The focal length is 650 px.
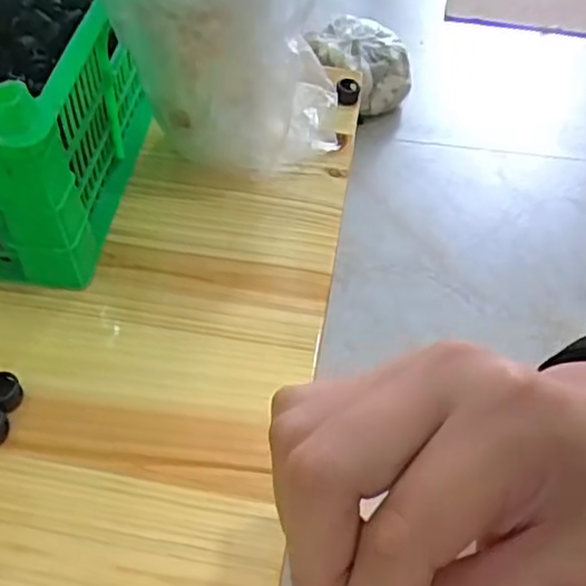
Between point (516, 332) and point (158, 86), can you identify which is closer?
point (158, 86)

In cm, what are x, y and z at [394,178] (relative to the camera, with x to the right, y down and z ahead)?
(23.1, -25.9, 149.4)

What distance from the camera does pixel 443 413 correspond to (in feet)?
0.49

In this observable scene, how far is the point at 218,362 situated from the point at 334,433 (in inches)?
7.15

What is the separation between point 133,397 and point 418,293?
1072 mm

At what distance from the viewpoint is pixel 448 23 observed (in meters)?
2.02

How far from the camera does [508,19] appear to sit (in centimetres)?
185.3

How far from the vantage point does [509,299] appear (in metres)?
1.33

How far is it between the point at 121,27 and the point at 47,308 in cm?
14.8

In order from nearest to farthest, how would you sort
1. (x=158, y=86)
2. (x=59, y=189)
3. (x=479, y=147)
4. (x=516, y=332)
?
(x=59, y=189) → (x=158, y=86) → (x=516, y=332) → (x=479, y=147)

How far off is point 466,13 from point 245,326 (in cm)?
188.7

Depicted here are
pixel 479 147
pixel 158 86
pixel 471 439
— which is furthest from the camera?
pixel 479 147

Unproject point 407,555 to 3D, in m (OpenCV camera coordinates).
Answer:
(0.024, 0.055, 0.135)

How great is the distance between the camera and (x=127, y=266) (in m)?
0.36

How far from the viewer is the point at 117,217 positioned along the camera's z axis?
38.2 cm

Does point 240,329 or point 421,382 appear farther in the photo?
point 240,329

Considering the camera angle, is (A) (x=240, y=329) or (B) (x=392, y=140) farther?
(B) (x=392, y=140)

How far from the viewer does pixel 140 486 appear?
0.924 feet

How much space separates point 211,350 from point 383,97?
1.43 metres

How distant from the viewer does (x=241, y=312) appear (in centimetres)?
34.1

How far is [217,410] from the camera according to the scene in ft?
1.00

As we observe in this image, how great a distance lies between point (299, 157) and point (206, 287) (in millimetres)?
109

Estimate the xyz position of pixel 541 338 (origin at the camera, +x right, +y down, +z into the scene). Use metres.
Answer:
(0.475, 0.086, 1.256)
